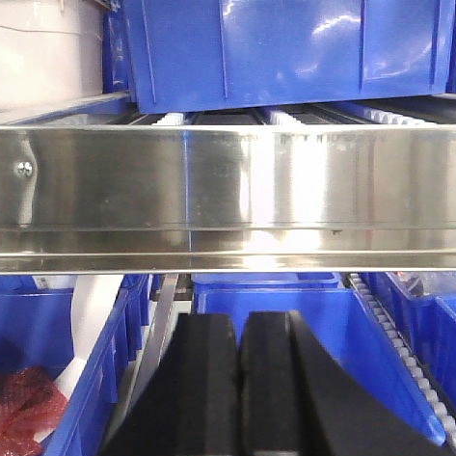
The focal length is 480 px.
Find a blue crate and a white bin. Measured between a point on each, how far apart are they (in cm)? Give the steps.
Blue crate: at (204, 53), depth ≈ 62.1 cm
White bin: at (0, 55), depth ≈ 52.9 cm
Gap across the image ≈ 22.1 cm
Depth gap = 62.1 - 52.9 = 9.2 cm
Distance = sqrt(gap across the image^2 + depth gap^2) = sqrt(22.1^2 + 9.2^2) = 23.9 cm
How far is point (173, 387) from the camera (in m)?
0.086
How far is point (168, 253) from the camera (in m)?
0.314
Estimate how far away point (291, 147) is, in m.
0.291
